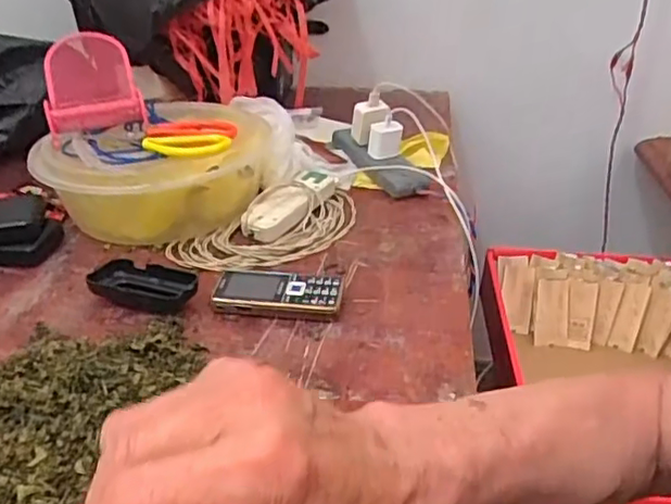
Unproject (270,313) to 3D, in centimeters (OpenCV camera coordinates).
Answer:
(-6.2, 5.9, 61.4)

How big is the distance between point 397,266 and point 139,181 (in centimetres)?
28.7

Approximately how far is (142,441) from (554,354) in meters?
0.869

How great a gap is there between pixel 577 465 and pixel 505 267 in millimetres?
714

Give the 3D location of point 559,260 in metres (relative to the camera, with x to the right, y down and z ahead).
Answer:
(0.350, 0.013, 1.005)

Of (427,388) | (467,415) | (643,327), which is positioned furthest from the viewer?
(643,327)

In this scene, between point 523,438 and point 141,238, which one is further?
point 141,238

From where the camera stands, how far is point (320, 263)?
694 millimetres

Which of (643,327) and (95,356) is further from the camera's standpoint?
(643,327)

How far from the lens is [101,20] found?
0.969 meters

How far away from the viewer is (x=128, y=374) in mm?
524

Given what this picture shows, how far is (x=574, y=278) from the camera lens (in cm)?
96.7

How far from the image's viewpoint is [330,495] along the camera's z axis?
21.6cm

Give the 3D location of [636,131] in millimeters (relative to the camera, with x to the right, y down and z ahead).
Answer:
(549, -218, 1171)

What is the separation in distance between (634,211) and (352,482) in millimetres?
1193

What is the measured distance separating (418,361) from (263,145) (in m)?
0.357

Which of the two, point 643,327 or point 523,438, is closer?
point 523,438

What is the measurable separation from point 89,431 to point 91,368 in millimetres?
60

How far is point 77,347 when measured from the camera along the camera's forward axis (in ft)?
1.879

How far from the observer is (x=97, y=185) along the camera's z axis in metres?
0.675

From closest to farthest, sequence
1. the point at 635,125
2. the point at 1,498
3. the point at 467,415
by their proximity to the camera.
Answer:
1. the point at 467,415
2. the point at 1,498
3. the point at 635,125

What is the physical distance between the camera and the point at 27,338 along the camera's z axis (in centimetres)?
59.5

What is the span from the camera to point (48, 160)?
0.731m
